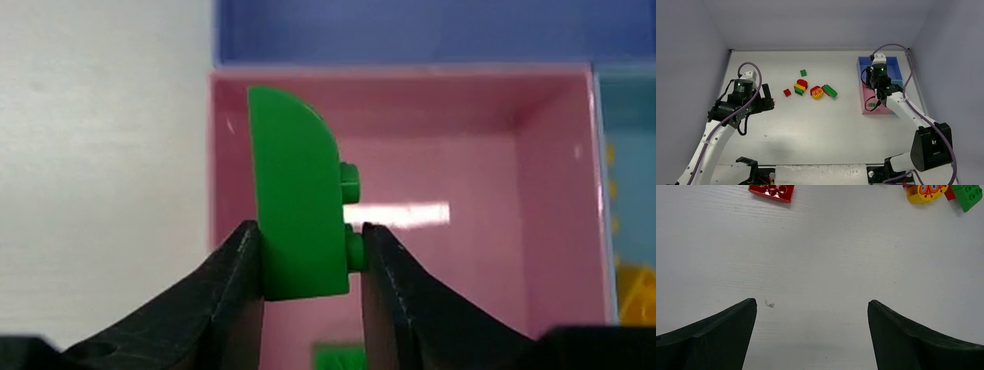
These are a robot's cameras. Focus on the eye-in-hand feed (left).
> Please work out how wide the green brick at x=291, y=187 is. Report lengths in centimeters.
My estimate is 2.3 cm.
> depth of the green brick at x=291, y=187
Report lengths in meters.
Approximately 0.133 m.
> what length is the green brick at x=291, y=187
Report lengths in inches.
Probably 1.7 in.
